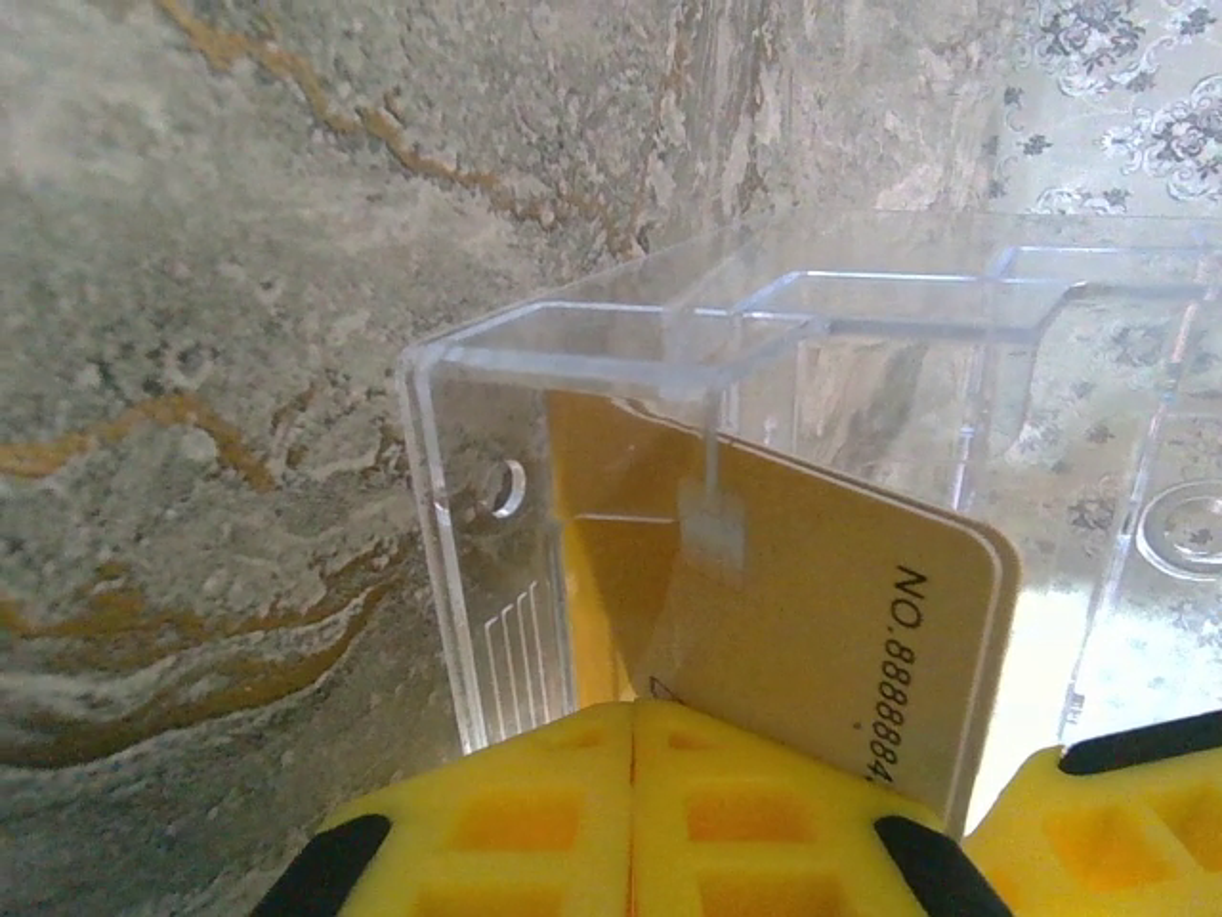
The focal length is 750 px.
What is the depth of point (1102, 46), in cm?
39.6
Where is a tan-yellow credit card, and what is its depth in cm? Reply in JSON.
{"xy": [821, 610], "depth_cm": 6.5}
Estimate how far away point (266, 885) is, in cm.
7.1
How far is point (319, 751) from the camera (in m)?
0.07
